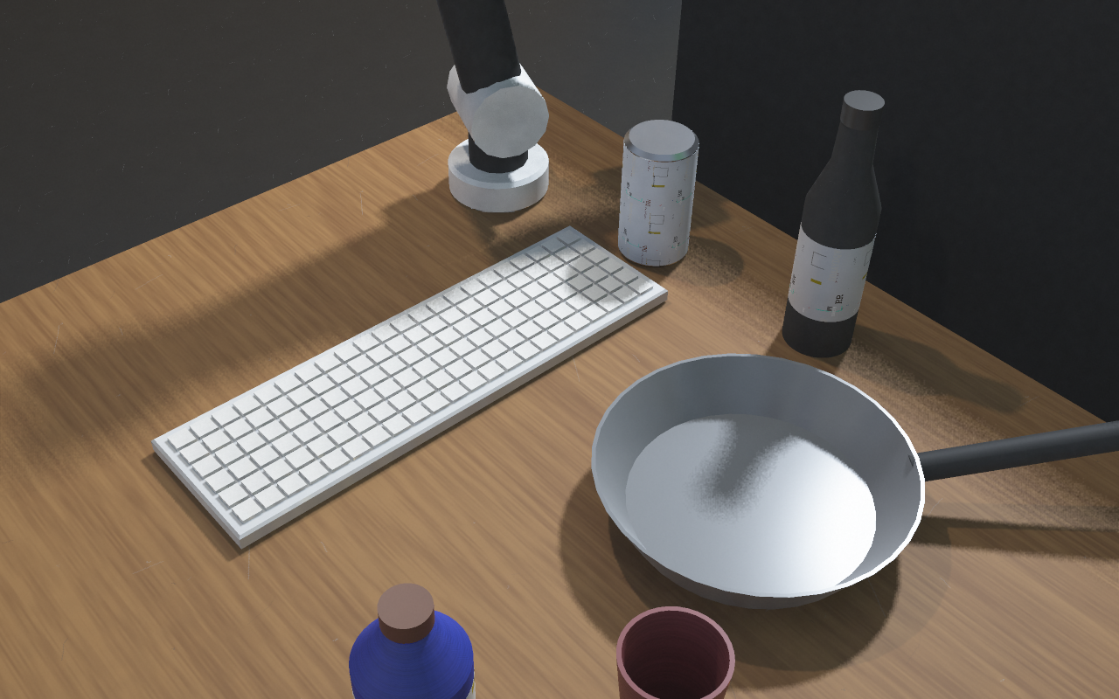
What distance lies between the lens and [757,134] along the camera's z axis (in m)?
1.53

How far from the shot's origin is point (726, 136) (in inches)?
61.80

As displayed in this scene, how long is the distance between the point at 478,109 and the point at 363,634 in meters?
0.57

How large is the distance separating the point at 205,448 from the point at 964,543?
569 mm

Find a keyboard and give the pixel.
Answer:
(400, 383)

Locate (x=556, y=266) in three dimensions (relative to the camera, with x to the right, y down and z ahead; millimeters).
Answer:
(-3, -74, 1111)

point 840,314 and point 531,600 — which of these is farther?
point 840,314

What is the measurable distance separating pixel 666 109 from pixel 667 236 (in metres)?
1.48

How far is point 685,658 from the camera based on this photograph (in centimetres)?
74.3

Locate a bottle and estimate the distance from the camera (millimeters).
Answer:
(837, 236), 967 millimeters

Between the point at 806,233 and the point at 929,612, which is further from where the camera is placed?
the point at 806,233

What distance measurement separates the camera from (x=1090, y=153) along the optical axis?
1.19 metres

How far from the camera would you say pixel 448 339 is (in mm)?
1034

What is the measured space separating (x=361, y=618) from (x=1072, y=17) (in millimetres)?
842

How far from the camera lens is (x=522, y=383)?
1015 millimetres

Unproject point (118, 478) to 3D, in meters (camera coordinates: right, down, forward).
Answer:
(-0.334, 0.098, 0.934)

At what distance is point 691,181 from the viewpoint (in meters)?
1.09

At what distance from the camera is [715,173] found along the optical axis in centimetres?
161.6

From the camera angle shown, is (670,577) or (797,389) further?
(797,389)
